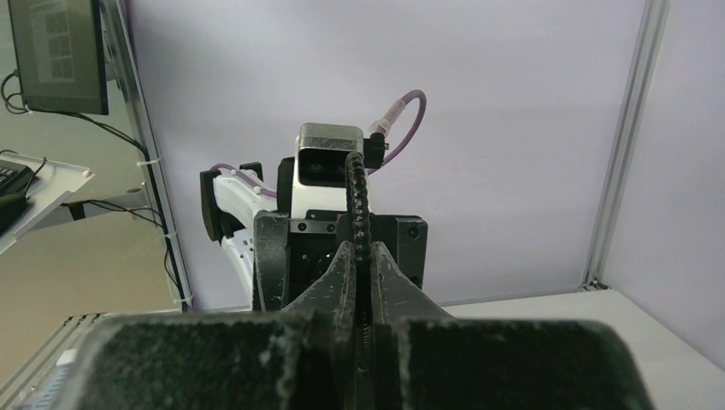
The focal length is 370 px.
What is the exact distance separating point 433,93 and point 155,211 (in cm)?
61.6

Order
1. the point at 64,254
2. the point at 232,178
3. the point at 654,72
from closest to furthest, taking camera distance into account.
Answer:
the point at 232,178, the point at 654,72, the point at 64,254

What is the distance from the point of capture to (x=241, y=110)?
0.722 metres

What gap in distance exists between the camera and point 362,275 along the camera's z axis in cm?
11.7

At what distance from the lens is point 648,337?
753 millimetres

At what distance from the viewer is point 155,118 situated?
706 millimetres

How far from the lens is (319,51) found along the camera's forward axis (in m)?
0.699

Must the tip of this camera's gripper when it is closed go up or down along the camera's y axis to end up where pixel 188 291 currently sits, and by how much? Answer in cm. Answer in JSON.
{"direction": "down", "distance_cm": 17.7}

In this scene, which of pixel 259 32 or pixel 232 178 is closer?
pixel 232 178

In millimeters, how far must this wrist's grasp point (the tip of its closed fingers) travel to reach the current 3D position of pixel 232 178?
433

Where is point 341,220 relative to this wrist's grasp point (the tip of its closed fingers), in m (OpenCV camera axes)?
(-0.015, -0.008, 0.097)

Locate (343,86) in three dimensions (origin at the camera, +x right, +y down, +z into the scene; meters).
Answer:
(-0.044, -0.235, 0.729)

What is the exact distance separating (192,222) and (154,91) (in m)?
0.274

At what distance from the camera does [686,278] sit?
2.419 ft

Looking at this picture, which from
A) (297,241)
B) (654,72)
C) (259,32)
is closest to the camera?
(297,241)

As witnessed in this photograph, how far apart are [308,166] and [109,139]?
656 mm

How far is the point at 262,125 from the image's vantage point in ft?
2.423

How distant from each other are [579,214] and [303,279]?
34.69 inches

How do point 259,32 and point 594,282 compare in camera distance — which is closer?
point 259,32

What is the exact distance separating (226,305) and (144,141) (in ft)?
1.348

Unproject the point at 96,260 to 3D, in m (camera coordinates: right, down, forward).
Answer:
(-0.717, 0.148, 0.968)

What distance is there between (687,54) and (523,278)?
58.9cm

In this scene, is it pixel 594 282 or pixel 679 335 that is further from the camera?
pixel 594 282

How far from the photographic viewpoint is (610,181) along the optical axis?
879 millimetres

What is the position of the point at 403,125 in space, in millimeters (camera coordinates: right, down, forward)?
(79, -168, 773)

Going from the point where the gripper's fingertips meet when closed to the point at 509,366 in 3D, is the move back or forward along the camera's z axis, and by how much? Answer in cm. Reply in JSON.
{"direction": "back", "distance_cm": 11.8}

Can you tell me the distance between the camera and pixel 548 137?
2.705 ft
